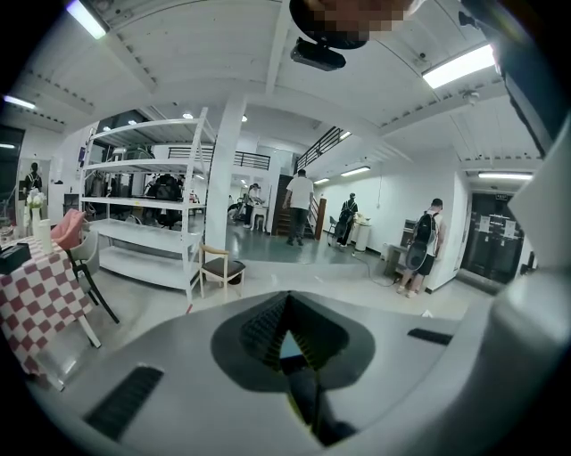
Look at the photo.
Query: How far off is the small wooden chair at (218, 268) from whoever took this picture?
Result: 125 cm
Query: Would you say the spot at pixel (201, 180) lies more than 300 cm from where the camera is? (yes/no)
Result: yes
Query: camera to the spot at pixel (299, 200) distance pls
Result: 299 cm
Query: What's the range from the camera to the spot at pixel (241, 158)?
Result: 610 cm
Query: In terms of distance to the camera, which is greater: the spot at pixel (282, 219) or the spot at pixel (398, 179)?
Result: the spot at pixel (282, 219)
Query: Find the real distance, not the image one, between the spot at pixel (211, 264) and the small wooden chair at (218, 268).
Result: 13 cm
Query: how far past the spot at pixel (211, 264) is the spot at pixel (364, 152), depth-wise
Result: 133 cm
